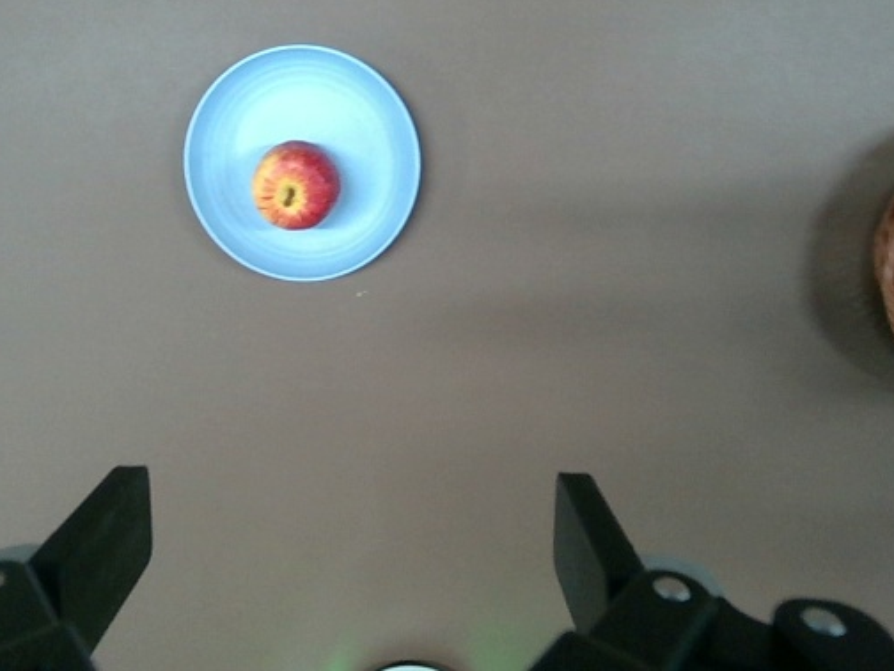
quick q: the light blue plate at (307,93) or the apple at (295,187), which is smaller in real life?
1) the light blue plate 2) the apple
2) the apple
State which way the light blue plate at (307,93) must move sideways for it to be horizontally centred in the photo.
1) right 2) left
1) right
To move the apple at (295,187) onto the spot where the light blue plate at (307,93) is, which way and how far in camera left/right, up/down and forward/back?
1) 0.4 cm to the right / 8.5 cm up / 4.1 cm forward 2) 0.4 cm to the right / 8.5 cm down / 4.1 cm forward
1) 0.4 cm to the right / 8.5 cm up / 4.1 cm forward
